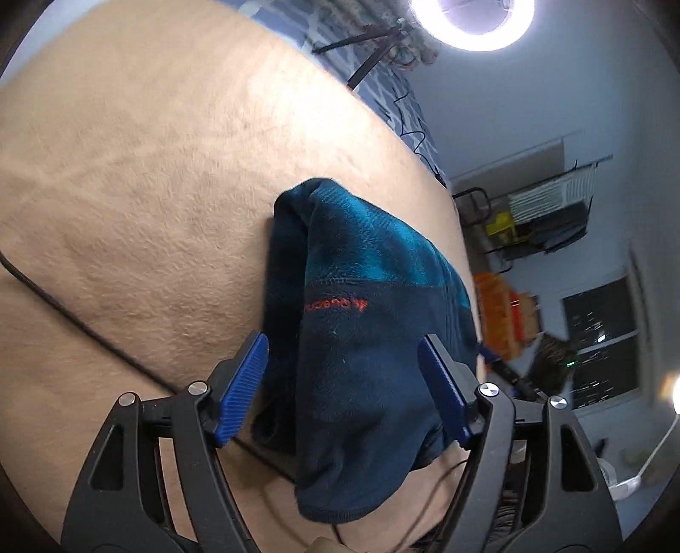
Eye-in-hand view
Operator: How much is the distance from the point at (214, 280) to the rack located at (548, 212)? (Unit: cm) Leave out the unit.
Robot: 302.3
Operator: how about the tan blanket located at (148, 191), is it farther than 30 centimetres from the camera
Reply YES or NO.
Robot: NO.
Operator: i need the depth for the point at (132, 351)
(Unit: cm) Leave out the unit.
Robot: 10.1
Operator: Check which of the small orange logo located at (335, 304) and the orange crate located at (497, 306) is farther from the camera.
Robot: orange crate
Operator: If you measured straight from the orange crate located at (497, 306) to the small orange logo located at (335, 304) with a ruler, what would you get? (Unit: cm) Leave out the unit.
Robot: 217.8
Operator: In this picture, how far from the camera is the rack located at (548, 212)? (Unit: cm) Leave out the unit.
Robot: 205.1
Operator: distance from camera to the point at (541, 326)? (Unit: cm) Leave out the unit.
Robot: 195.0
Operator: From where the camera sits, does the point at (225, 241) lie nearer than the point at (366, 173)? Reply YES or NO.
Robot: YES.
